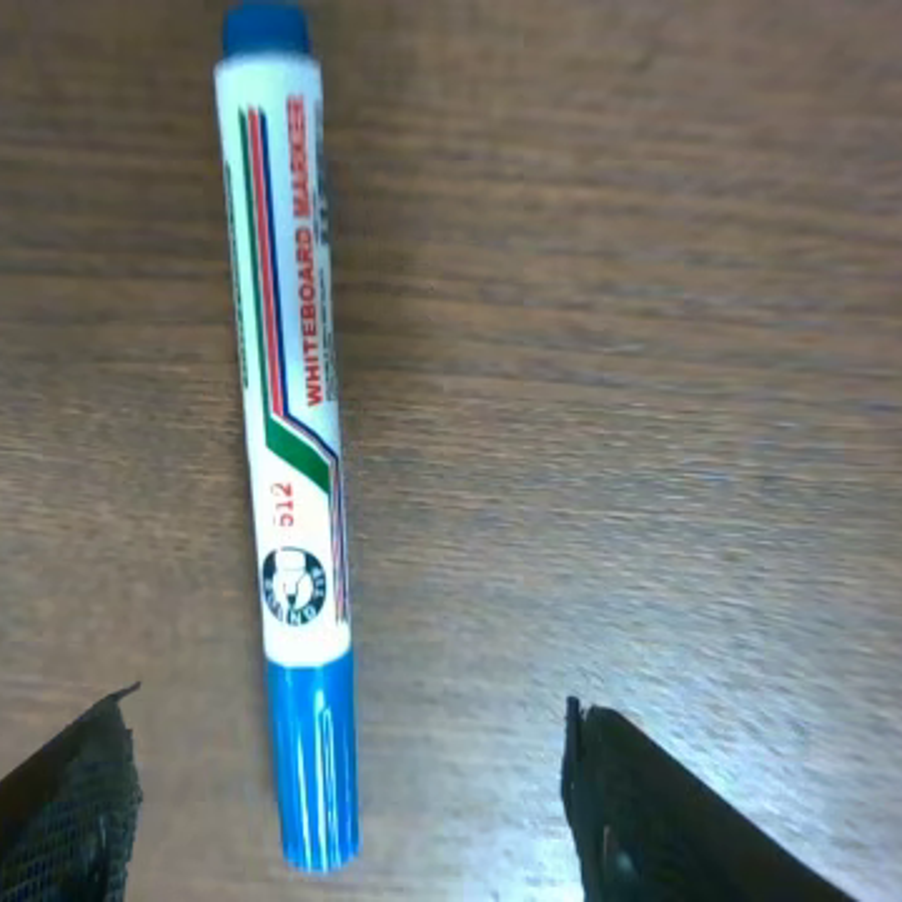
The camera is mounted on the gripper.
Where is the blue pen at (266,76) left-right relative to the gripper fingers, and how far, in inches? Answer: 0.5 inches left to line up with the blue pen at (266,76).
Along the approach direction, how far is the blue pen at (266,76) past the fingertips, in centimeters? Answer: Around 5.6 centimeters forward.
